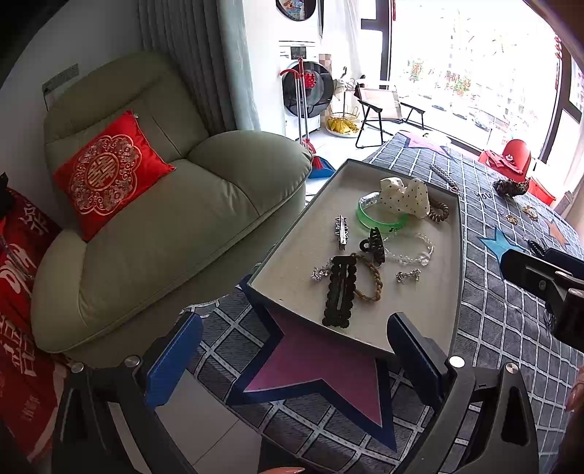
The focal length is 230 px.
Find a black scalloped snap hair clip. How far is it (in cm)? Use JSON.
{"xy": [343, 272], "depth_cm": 24.2}
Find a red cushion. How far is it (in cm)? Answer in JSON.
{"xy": [116, 167], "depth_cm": 54.8}
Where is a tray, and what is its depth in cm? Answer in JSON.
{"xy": [430, 302], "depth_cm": 22.1}
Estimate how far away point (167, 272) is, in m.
0.46
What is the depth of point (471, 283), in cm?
23.1
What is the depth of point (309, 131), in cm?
185.8
